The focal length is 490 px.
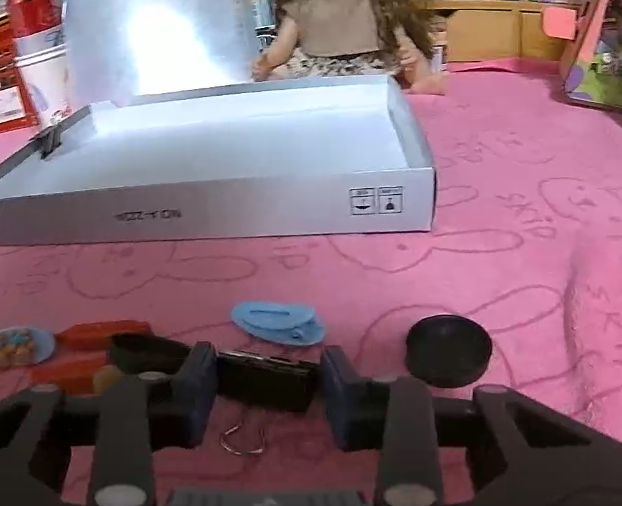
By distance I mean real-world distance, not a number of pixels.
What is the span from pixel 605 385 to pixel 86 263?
0.260m

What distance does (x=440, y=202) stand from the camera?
29.0 cm

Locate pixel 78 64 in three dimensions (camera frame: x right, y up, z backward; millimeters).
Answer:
(-264, 217, -496)

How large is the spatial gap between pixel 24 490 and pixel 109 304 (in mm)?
184

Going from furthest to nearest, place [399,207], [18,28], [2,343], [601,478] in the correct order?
[18,28] > [399,207] > [2,343] > [601,478]

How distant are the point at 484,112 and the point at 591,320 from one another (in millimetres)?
293

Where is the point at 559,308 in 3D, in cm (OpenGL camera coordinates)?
(11.1, -2.5, -20.1)

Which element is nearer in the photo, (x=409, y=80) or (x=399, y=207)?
(x=399, y=207)

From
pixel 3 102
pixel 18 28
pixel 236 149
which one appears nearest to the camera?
pixel 236 149

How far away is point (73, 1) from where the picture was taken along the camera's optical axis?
0.482m

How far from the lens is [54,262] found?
0.260 m

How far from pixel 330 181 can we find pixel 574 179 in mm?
186

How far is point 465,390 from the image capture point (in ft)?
0.554

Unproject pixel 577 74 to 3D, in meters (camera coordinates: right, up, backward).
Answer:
(0.275, 0.177, -0.431)

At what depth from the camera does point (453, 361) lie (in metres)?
0.176

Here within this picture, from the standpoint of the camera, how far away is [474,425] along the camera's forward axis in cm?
8.4

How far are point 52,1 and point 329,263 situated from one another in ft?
1.537

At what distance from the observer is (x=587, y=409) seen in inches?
6.00

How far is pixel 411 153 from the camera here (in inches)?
12.42

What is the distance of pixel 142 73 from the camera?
0.519 meters

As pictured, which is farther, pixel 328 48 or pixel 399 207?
pixel 328 48

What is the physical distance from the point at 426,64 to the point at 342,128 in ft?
0.550

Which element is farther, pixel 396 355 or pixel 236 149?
pixel 236 149
